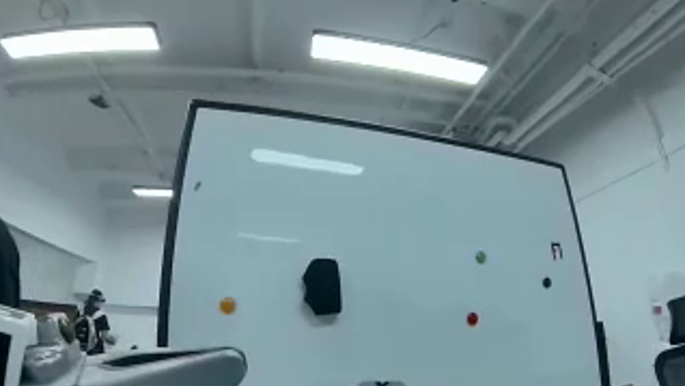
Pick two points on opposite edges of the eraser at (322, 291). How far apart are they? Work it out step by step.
Real span ≈ 12.1 cm
Opposite edges: (322, 257), (322, 318)
Span in pixels = 318 - 257 = 61 px
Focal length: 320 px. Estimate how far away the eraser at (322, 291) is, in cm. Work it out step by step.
Distance from the camera = focal length × real span / span in pixels = 320 × 12.1 / 61 = 63.5 cm
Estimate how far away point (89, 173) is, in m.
4.04
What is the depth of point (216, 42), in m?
2.66
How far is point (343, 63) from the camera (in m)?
3.05
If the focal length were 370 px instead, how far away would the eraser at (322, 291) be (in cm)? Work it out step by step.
Distance from the camera = focal length × real span / span in pixels = 370 × 12.1 / 61 = 73.4 cm
